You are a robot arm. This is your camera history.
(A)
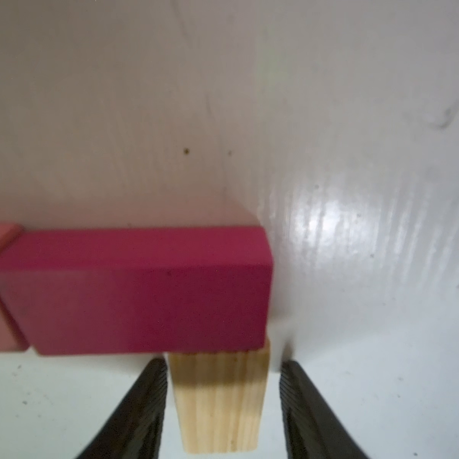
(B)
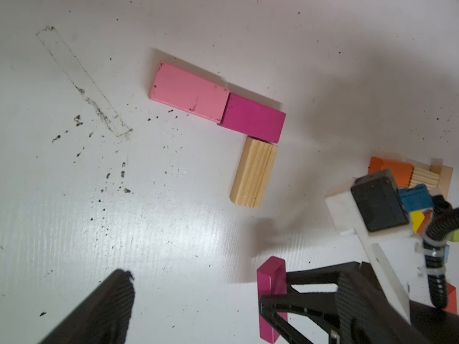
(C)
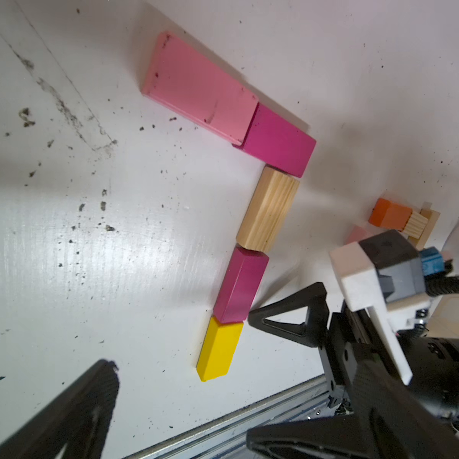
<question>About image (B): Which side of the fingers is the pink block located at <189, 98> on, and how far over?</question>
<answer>3.8 cm left</answer>
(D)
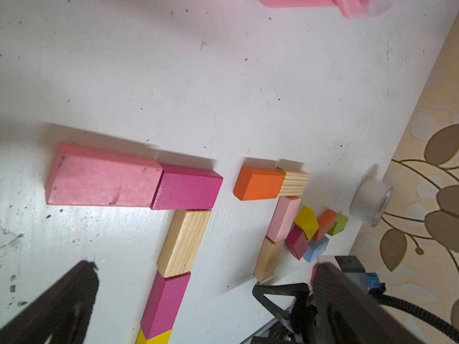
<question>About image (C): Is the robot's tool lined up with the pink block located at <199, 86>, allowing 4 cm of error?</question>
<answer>Nope</answer>
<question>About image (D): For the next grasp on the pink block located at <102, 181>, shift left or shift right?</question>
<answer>Left</answer>
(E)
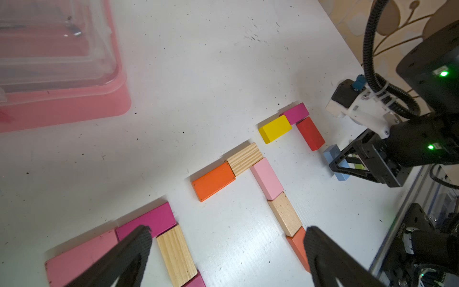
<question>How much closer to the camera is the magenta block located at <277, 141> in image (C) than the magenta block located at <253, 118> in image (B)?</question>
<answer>5.8 cm</answer>
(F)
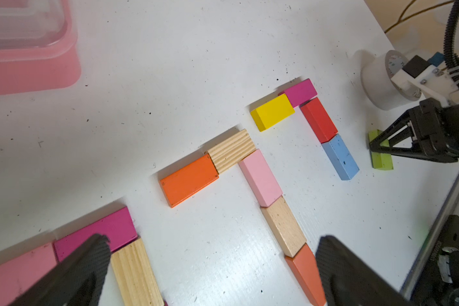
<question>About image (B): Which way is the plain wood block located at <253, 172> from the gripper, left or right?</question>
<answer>Right</answer>
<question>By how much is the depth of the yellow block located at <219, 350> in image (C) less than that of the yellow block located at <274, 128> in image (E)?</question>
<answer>6.1 cm</answer>
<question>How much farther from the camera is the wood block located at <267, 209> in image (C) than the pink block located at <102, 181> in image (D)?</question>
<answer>6.3 cm</answer>
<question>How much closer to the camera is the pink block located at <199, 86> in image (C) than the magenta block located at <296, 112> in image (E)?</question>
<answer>18.7 cm</answer>
